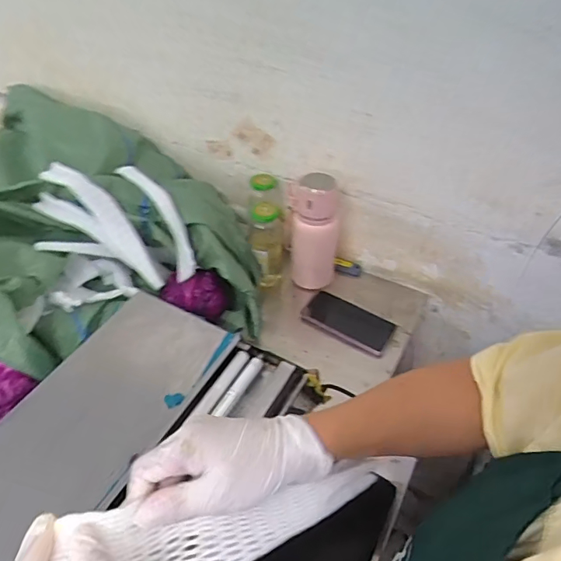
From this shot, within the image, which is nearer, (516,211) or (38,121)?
(516,211)

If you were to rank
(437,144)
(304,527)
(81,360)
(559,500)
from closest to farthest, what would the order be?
(559,500), (304,527), (81,360), (437,144)

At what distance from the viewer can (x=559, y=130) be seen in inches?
23.72

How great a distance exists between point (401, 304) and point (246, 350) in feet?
1.147

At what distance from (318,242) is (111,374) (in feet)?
1.272

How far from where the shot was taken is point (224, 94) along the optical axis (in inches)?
30.69

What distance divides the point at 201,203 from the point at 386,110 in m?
0.324

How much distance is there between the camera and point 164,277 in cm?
76.6

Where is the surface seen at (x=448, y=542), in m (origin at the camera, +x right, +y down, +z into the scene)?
(0.101, 0.158, 0.287)

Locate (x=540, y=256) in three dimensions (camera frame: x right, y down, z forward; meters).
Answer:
(0.397, -0.036, 0.728)

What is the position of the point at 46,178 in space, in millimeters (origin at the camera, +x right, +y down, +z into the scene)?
(-358, -156, 727)

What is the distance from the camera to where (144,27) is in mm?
760

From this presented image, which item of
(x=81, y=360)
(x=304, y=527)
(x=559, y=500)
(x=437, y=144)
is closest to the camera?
(x=559, y=500)

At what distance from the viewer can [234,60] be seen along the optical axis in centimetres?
72.1

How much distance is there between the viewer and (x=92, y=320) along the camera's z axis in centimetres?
68.3

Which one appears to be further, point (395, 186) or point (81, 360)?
point (395, 186)

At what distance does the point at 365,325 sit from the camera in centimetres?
80.8

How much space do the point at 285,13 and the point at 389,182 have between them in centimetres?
28.7

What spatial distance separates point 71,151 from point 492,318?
0.809m

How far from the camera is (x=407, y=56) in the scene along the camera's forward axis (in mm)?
597

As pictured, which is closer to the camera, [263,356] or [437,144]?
[263,356]

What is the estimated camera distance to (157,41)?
0.764 meters

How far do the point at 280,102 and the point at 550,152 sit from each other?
1.270 feet
